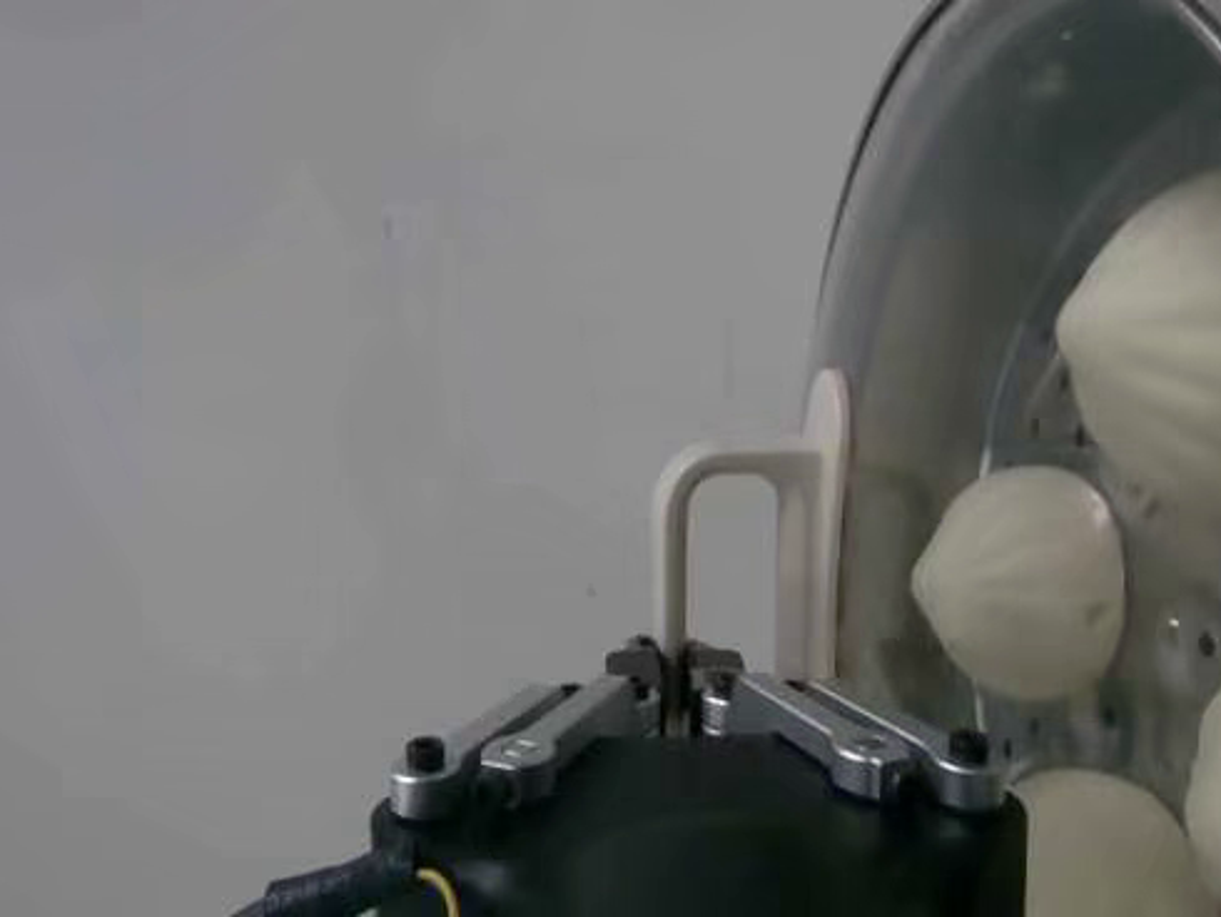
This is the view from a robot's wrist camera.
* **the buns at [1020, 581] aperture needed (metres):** 0.066
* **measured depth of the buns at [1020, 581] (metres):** 0.248
